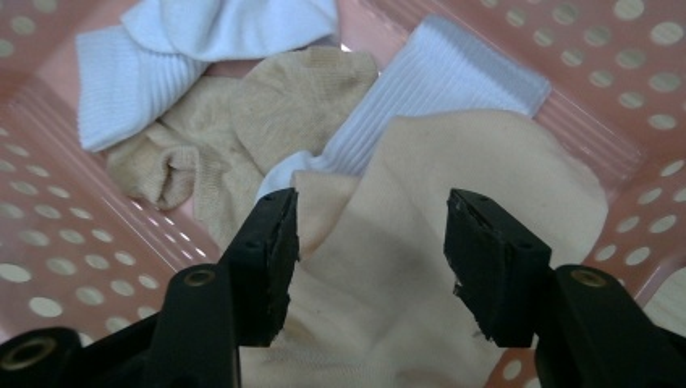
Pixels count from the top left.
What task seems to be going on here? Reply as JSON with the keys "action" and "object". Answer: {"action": "picking up", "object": "sock"}
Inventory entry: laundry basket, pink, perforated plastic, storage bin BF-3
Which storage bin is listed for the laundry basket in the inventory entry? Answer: BF-3
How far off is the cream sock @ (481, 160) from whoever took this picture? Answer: 12.6 cm
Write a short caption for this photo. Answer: Gripper over a basket of socks
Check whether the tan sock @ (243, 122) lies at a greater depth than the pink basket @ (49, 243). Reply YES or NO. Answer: YES
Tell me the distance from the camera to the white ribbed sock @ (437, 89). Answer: 16.3 cm
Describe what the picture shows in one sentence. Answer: Two black gripper jaws reach over white, tan and peach socks lying in a pink plastic basket with round holes.
